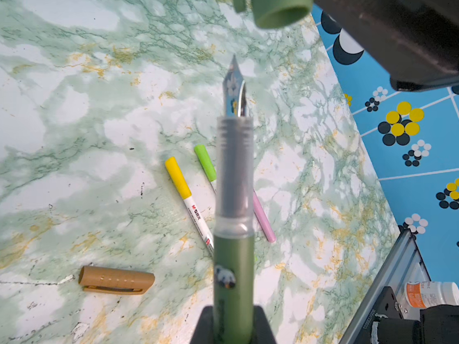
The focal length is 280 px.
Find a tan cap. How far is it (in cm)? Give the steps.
Pixel: (100, 279)
Opposite edges: (79, 277), (151, 285)
Size in the image = sqrt((151 - 79)**2 + (285 - 277)**2) = 72 px
Physical size ~ 5.6 cm
Distance from the camera = focal length * physical size / size in the image = 280 * 5.6 / 72 = 21.8 cm
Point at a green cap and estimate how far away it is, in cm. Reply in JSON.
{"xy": [201, 151], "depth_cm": 31.1}
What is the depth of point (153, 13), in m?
0.33
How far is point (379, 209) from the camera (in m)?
0.59
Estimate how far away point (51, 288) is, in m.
0.20
